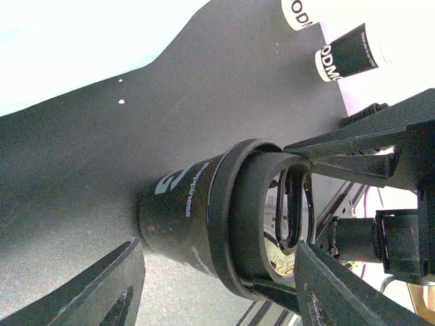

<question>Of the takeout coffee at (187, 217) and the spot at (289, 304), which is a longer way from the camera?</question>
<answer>takeout coffee at (187, 217)</answer>
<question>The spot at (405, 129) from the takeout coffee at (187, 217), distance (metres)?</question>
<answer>0.110</answer>
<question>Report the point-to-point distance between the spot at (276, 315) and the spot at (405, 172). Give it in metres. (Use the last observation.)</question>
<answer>0.225</answer>
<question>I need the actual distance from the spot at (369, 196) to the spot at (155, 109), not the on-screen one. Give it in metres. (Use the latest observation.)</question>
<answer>0.532</answer>
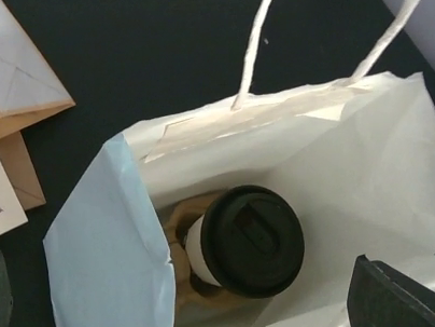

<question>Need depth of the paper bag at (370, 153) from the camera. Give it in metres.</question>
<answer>0.314</answer>
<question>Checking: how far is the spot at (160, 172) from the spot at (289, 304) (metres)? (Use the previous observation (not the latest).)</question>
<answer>0.144</answer>
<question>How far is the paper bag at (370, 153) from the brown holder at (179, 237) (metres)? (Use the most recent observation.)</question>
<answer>0.192</answer>
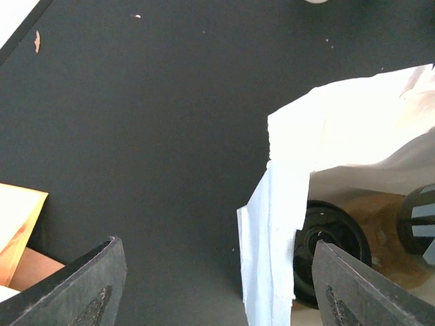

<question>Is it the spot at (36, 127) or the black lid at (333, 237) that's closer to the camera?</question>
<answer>black lid at (333, 237)</answer>
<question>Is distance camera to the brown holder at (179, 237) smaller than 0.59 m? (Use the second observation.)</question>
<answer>yes</answer>
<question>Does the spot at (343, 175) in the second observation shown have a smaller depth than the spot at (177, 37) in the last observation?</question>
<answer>yes</answer>
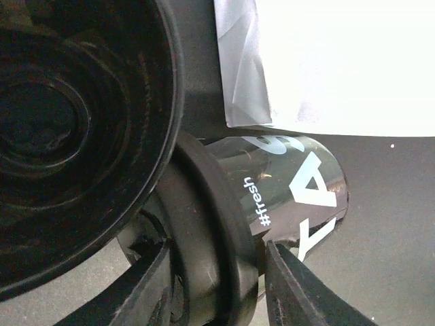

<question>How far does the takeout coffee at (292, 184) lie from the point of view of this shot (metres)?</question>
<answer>0.108</answer>
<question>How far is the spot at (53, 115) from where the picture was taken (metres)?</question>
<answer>0.129</answer>
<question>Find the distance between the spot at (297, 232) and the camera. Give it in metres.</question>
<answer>0.105</answer>
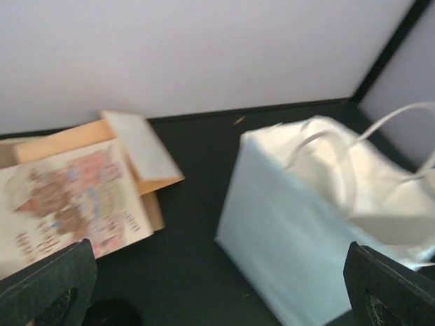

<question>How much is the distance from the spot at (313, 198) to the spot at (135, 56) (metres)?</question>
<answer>0.469</answer>
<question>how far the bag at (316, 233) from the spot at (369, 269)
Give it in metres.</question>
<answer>0.233</answer>
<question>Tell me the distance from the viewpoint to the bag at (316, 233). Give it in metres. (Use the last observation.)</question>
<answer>0.298</answer>
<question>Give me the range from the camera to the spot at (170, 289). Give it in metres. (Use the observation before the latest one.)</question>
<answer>0.083</answer>
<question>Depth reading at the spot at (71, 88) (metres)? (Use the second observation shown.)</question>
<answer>0.472</answer>
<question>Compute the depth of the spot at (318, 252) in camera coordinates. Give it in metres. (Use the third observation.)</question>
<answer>0.091</answer>
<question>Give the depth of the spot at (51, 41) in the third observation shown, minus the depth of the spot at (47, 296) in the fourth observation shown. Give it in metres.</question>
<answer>0.282</answer>
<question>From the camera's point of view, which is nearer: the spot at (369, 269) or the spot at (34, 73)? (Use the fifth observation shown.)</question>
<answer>spot at (369, 269)</answer>
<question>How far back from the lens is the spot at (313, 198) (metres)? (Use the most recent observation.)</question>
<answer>0.280</answer>
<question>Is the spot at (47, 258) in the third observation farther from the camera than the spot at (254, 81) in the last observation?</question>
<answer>no</answer>
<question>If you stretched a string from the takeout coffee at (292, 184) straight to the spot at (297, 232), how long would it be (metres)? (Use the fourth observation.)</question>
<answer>0.019</answer>
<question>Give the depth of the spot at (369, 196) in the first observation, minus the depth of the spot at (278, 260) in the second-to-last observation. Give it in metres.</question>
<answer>0.500</answer>
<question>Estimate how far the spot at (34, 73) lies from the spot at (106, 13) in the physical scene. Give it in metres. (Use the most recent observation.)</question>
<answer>0.186</answer>
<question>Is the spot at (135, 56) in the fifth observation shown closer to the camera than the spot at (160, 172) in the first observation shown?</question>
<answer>no</answer>
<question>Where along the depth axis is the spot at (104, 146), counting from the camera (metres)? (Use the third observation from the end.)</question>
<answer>0.374</answer>
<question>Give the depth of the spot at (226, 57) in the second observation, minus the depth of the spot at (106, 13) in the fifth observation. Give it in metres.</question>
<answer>0.097</answer>
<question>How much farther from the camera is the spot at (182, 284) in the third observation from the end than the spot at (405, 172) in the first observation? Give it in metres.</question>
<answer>0.190</answer>
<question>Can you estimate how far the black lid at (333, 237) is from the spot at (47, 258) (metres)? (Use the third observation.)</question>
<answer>0.331</answer>
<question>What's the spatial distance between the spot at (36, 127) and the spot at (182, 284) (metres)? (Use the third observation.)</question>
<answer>0.301</answer>
